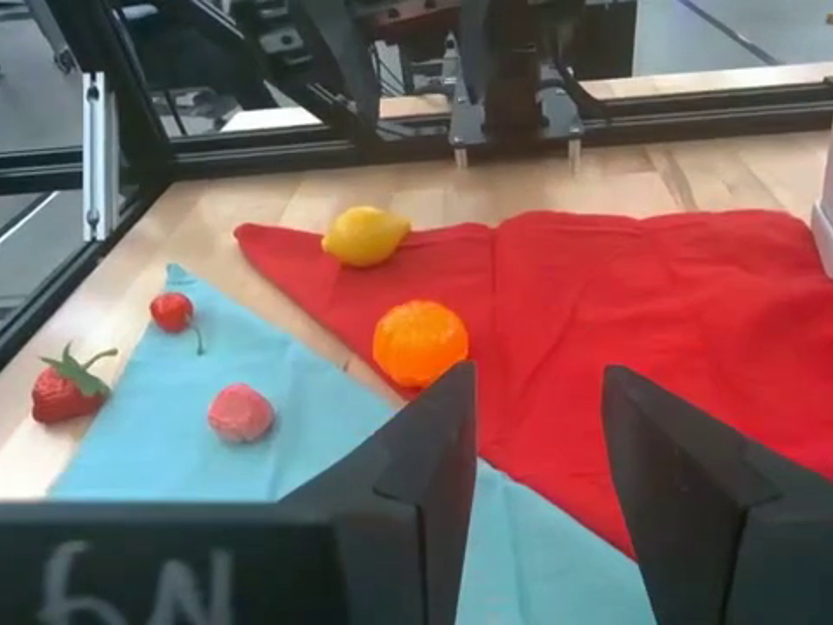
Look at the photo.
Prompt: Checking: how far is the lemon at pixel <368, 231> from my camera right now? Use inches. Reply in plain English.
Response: From where the picture was taken, the lemon at pixel <368, 231> is about 15.5 in away.

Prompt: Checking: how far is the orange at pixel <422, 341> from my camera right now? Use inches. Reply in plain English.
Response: From where the picture was taken, the orange at pixel <422, 341> is about 12.0 in away.

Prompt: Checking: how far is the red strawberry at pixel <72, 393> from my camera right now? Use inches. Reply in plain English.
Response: From where the picture was taken, the red strawberry at pixel <72, 393> is about 12.2 in away.

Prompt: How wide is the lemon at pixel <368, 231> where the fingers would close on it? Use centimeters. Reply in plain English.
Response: Edge to edge, the lemon at pixel <368, 231> spans 4.5 cm.

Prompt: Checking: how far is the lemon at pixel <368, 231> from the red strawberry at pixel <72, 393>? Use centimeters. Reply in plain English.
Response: The red strawberry at pixel <72, 393> lies at a distance from the lemon at pixel <368, 231> of about 19.8 cm.

